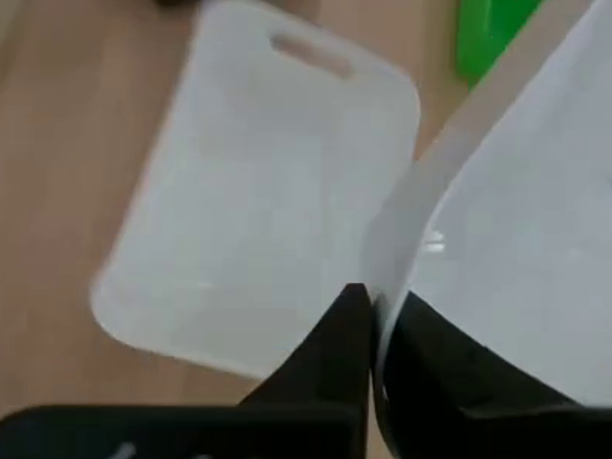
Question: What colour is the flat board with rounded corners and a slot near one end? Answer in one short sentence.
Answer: The board is white.

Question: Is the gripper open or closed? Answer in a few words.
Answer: Closed on an edge

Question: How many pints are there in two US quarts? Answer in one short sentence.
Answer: There are four pints in two US quarts.

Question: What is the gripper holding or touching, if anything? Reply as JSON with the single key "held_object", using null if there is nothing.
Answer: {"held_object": "the edge of a large, smooth, pale object"}

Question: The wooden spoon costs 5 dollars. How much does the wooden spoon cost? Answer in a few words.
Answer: 5 dollars

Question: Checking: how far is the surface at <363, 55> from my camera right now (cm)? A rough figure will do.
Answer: 30 cm

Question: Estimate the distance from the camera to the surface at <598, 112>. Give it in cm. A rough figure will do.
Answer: 14 cm

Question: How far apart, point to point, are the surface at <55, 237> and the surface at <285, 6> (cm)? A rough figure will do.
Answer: 23 cm

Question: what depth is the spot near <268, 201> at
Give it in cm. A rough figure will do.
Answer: 33 cm

